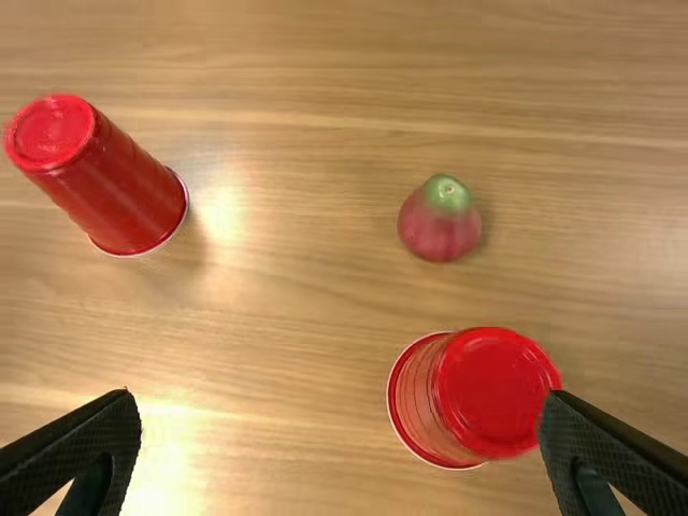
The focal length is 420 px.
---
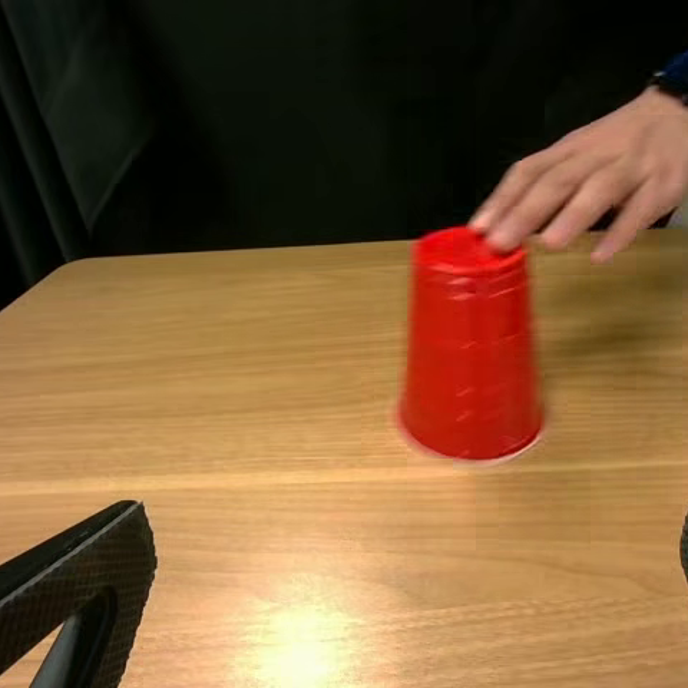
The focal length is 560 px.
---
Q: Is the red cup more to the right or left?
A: right
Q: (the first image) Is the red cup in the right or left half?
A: left
